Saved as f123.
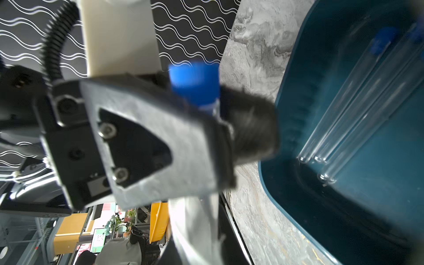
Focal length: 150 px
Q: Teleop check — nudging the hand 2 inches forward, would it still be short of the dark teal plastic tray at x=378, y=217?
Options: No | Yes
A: No
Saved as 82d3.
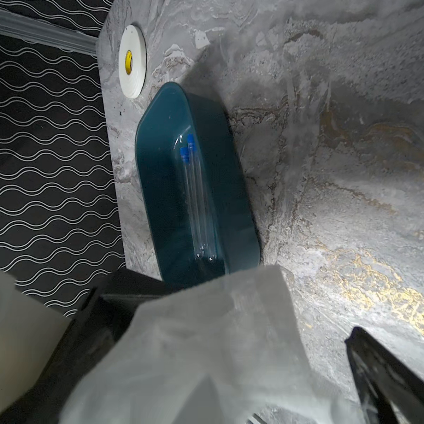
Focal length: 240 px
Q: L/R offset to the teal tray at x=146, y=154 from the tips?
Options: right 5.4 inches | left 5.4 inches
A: left 5.4 inches
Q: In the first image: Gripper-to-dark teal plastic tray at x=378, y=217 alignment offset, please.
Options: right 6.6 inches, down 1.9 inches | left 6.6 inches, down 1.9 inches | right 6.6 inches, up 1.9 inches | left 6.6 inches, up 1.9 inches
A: right 6.6 inches, down 1.9 inches
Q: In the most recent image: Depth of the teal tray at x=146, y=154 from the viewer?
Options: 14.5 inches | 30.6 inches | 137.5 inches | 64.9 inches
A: 14.5 inches
